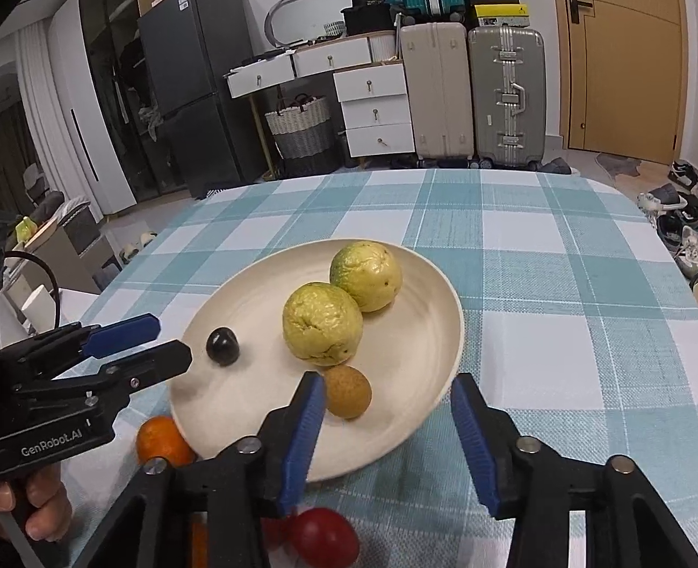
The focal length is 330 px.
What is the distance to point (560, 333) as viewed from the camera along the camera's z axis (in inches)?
7.17

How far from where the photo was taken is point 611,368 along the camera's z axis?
0.150 metres

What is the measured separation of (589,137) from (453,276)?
6.907 ft

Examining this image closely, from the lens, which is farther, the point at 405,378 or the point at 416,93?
the point at 416,93

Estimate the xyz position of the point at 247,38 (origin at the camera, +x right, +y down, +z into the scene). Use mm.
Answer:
(-725, -1619, 1661)

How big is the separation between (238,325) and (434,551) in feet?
0.689

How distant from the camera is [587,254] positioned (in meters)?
0.233

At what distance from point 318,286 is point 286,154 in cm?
177.3

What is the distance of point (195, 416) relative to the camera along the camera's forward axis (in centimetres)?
18.0

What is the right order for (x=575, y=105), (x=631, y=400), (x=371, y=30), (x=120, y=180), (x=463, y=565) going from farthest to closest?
(x=120, y=180)
(x=575, y=105)
(x=371, y=30)
(x=631, y=400)
(x=463, y=565)

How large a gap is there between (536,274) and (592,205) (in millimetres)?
161

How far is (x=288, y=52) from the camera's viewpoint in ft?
4.478

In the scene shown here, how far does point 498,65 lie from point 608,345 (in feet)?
4.802

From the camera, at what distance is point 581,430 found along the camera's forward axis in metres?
0.130

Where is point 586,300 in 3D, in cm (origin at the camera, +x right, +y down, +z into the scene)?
(17.3, 1.0, 19.6)

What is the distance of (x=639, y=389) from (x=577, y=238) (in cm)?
16.5

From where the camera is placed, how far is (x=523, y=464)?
6.2 centimetres

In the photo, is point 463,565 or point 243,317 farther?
point 243,317

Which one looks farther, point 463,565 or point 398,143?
point 398,143

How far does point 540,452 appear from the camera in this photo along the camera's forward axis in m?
0.064

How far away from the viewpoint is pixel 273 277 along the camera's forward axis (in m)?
0.277

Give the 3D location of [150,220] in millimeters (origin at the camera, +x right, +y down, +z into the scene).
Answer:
(-1561, -503, 2201)

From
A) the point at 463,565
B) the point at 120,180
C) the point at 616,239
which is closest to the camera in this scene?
the point at 463,565
